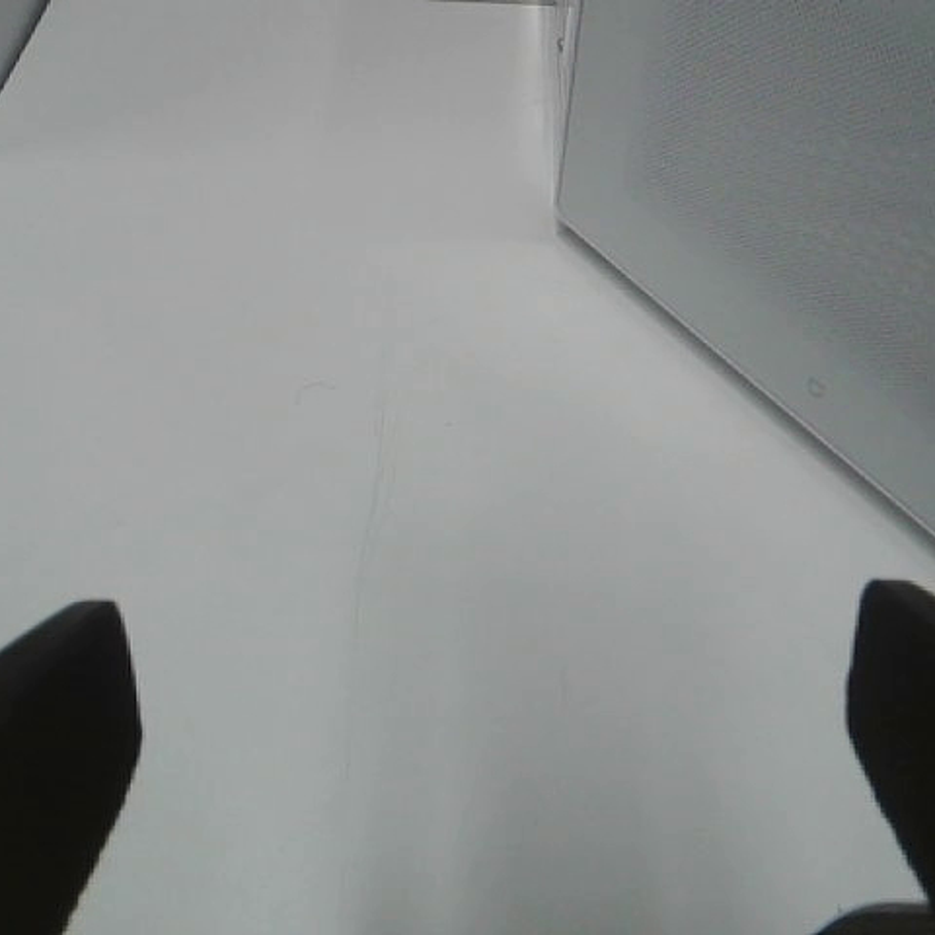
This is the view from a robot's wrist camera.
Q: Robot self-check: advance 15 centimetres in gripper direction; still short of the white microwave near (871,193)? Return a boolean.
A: True
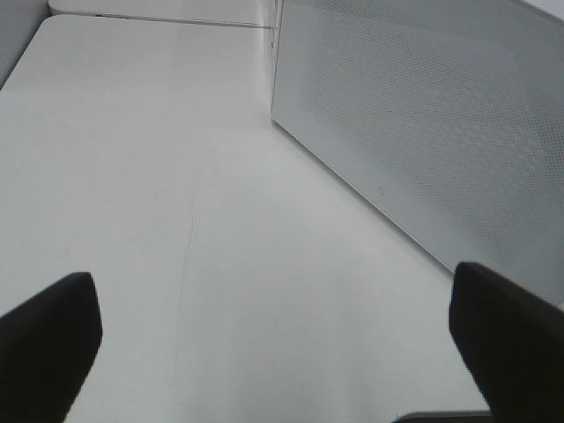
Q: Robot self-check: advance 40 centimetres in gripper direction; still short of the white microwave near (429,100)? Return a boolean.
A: False
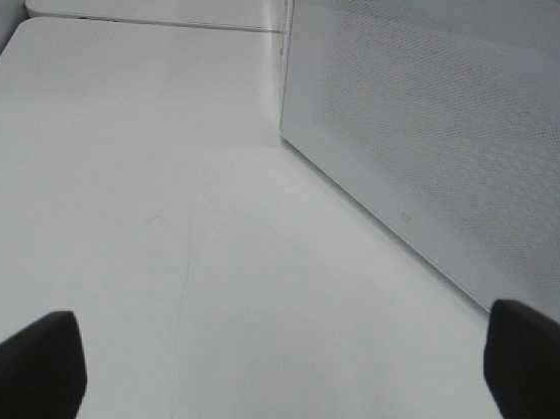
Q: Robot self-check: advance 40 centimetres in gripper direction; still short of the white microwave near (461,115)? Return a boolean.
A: False
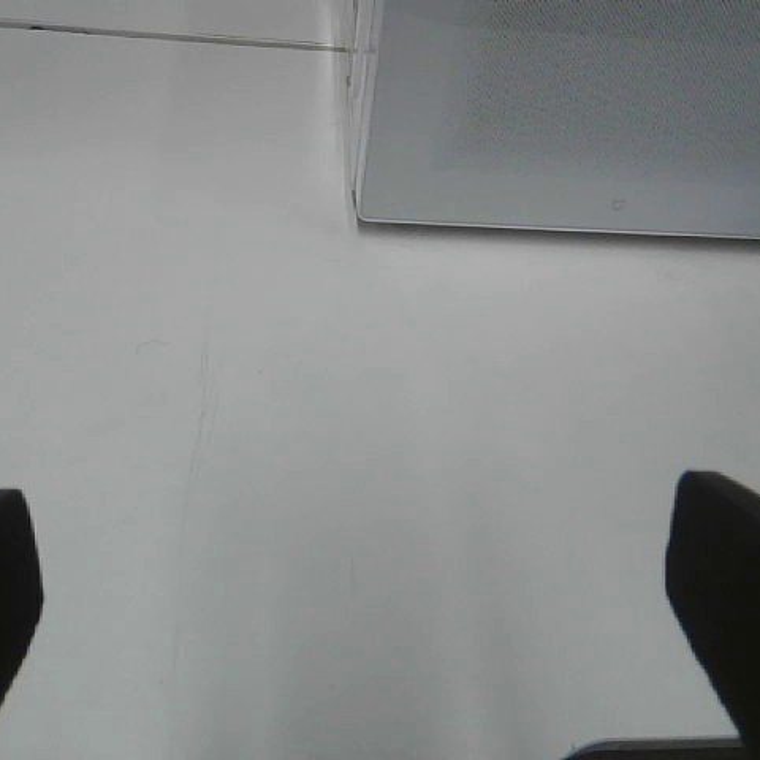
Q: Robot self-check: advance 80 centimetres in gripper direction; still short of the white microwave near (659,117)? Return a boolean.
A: False
